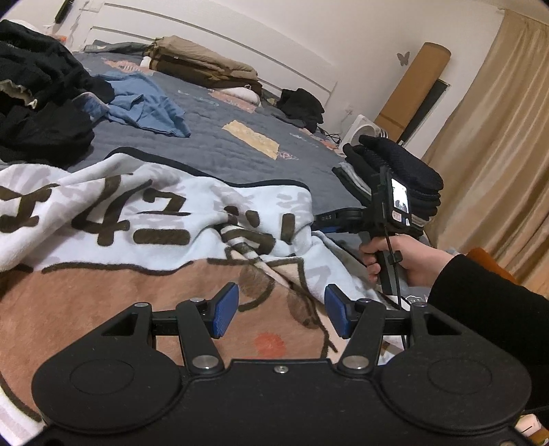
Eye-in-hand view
Prompt: Distance from camera: which is greater, point (329,55) or point (81,158)?
Response: Comparing point (81,158) and point (329,55), the more distant object is point (329,55).

Prompt: For the bed at (219,144) and point (466,119), whose distance to the camera is larger?
Response: Measured from the camera, the farther of the bed at (219,144) and point (466,119) is point (466,119).

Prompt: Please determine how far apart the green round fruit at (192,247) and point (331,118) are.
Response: I can't find the green round fruit in this picture.

Prompt: Find the headboard. Give the pixel, then the depth in metres.
Response: (240,51), 1.30 metres

